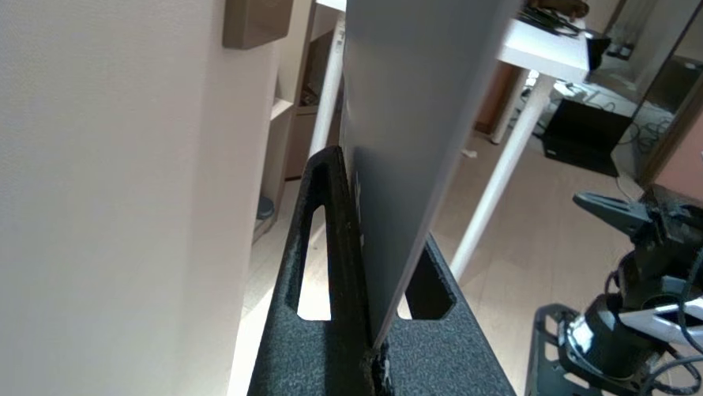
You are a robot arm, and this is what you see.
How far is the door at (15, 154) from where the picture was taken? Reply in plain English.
Looking through the camera, the door at (15, 154) is about 29.6 centimeters away.
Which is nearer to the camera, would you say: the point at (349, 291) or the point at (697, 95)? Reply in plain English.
Comparing the point at (349, 291) with the point at (697, 95), the nearer to the camera is the point at (349, 291).
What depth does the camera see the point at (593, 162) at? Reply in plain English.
The point at (593, 162) sits 237.6 centimeters from the camera.
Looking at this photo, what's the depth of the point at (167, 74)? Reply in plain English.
The point at (167, 74) sits 37.8 centimeters from the camera.
